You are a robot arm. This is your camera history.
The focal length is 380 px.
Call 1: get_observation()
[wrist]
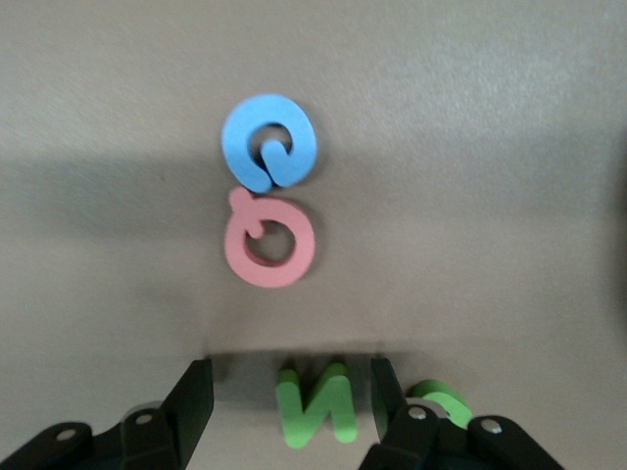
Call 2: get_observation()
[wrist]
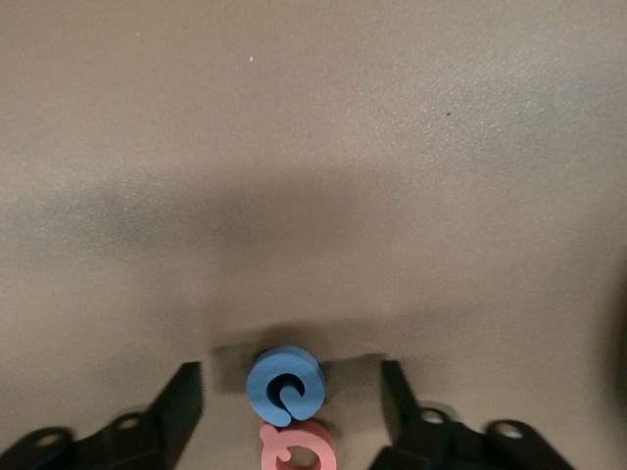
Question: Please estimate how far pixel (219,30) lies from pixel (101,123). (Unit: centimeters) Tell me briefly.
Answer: Just about 5.8 centimetres.

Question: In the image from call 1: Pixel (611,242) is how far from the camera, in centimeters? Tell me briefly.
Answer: 14.3 centimetres or so.

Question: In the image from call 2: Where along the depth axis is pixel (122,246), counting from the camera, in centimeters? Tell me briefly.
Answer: About 15.4 centimetres from the camera.

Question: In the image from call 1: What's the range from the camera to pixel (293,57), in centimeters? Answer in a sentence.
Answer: It's about 12.9 centimetres away.

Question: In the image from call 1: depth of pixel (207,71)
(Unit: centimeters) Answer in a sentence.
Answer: I'd say 13.0 centimetres.

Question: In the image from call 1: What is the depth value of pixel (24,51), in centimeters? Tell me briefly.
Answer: Maybe 12.9 centimetres.

